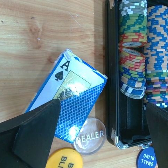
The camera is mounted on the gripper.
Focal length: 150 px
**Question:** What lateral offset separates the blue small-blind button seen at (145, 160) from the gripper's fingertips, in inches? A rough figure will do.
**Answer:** It's 3in right.

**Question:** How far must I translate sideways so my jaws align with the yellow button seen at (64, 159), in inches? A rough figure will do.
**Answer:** About 2in left, I think.

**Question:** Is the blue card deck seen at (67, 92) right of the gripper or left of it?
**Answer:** The blue card deck seen at (67, 92)? left.

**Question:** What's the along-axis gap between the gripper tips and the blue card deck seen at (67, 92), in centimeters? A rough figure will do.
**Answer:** About 2cm.

